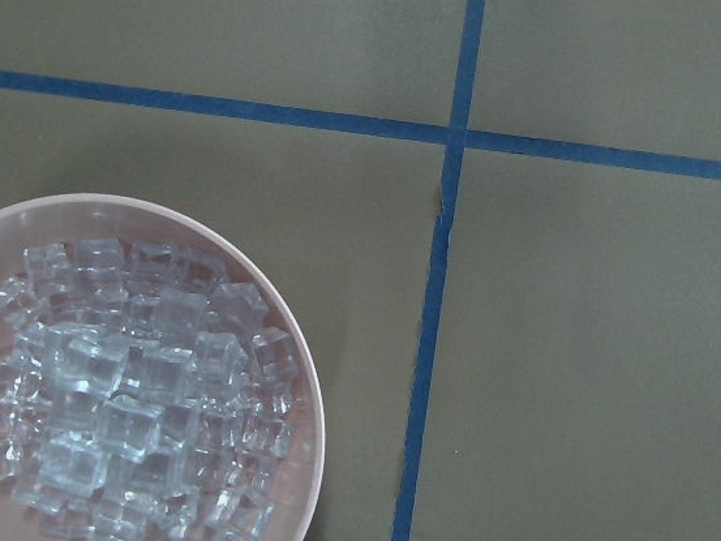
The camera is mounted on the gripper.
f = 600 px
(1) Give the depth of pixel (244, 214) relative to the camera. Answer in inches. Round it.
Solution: 14 in.
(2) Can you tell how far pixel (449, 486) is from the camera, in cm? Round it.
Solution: Around 34 cm.
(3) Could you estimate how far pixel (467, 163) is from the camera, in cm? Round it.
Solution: Depth: 34 cm.
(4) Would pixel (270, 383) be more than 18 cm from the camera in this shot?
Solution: yes
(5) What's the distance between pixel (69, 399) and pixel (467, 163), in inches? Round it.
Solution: ~10 in
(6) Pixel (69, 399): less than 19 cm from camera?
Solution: no
